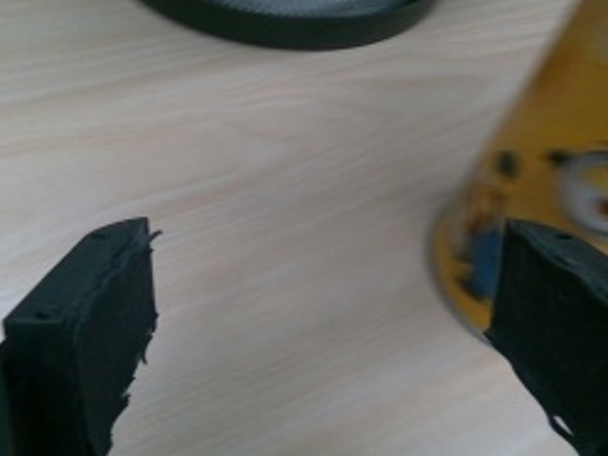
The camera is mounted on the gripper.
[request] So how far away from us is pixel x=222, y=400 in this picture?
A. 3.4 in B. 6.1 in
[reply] B. 6.1 in
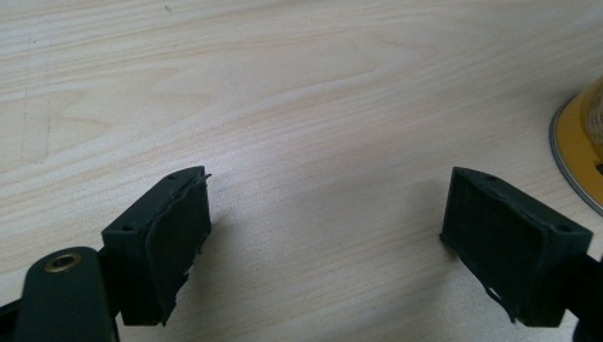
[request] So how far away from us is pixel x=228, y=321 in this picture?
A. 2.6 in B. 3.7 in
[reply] B. 3.7 in
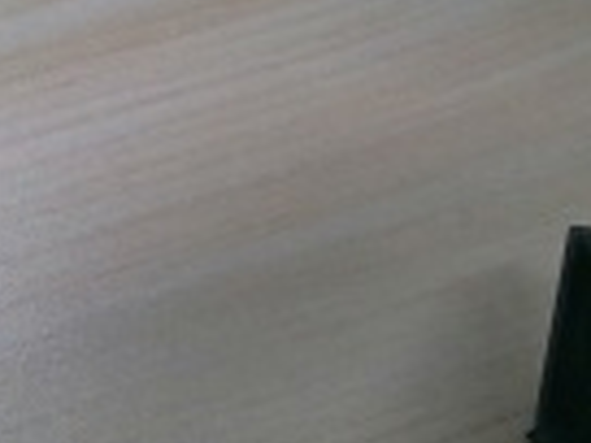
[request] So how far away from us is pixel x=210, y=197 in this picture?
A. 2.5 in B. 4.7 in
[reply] B. 4.7 in
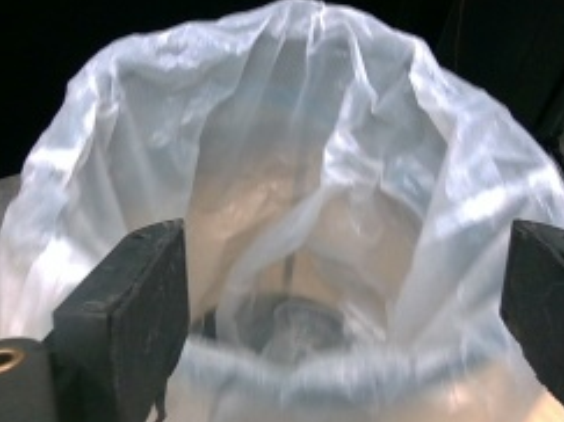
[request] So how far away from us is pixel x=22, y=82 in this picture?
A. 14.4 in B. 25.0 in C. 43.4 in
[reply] C. 43.4 in
